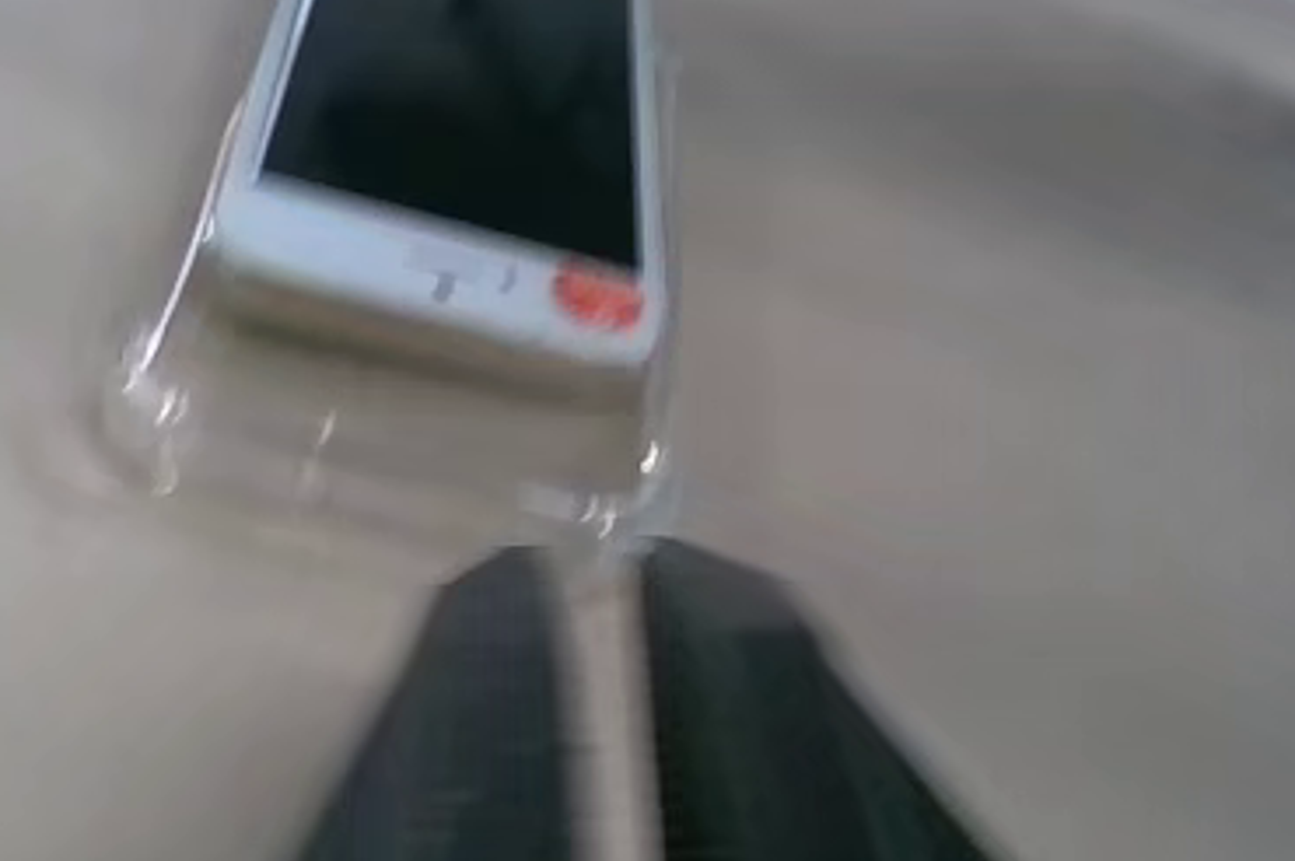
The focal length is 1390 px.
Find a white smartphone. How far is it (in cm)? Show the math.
Pixel: (432, 19)
Edge pixels: (261, 57), (659, 166)
Size in the image = √((659 - 261)² + (166 - 57)²) = 413 px
Real size ≈ 5.8 cm
Distance from the camera = focal length × real size / size in the image = 1390 × 5.8 / 413 = 19.5 cm
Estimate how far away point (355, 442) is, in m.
0.161
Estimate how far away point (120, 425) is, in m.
0.155
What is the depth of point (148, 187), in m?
0.186
